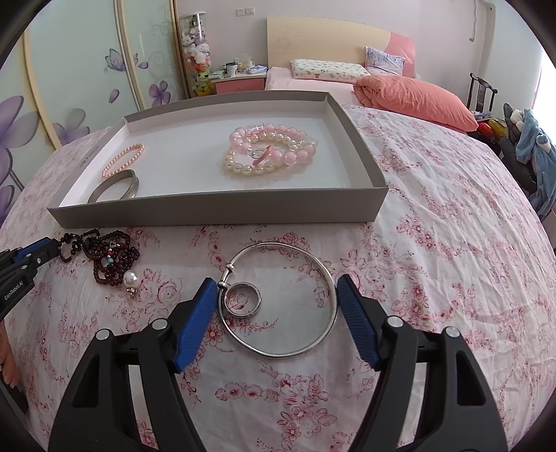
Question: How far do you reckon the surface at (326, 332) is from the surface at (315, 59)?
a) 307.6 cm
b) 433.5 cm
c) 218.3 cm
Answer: c) 218.3 cm

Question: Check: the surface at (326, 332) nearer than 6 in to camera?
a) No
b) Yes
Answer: b) Yes

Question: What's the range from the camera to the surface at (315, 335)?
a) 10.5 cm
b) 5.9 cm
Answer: a) 10.5 cm

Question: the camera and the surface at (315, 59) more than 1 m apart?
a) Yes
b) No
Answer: a) Yes

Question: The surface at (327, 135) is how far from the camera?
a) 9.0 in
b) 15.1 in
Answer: a) 9.0 in

